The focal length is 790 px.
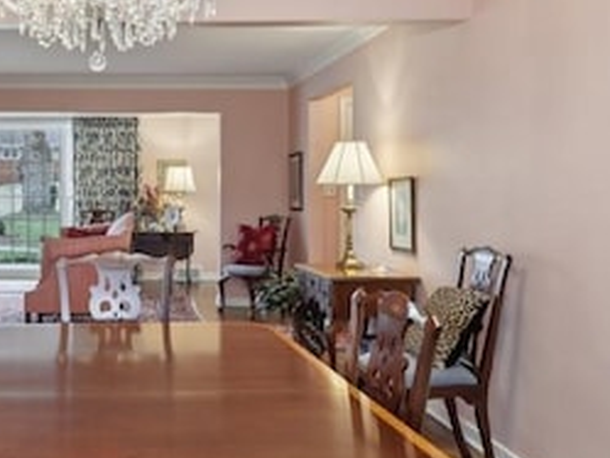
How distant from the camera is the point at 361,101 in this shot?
6076 millimetres

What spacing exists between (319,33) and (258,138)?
2.65m

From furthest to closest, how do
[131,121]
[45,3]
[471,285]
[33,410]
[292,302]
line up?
[131,121] → [292,302] → [471,285] → [45,3] → [33,410]

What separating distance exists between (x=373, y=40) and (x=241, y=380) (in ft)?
13.2

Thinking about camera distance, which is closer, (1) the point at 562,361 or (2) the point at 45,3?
(2) the point at 45,3

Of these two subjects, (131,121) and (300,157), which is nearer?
(300,157)

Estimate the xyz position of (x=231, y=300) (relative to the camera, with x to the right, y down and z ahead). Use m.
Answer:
(-0.85, 0.79, 8.89)

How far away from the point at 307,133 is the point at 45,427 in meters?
6.38

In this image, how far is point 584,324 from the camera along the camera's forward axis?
10.9ft

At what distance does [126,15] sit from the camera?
92.9 inches

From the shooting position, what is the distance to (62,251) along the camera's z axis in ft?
19.8

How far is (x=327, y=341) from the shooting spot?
14.4ft

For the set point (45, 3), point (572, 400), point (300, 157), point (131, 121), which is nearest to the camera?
point (45, 3)

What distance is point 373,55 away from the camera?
18.8ft

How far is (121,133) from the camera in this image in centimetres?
1072

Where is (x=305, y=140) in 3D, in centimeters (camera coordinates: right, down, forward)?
(-4, -87, 795)

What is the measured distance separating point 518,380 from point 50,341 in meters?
2.18

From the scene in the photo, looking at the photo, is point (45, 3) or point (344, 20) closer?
point (45, 3)

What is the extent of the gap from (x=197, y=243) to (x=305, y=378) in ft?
28.5

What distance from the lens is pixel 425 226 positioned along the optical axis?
4810 mm

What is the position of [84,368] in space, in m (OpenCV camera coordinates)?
(-0.63, 0.40, 2.20)

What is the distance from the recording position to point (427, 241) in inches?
188

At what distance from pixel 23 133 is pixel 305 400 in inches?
382
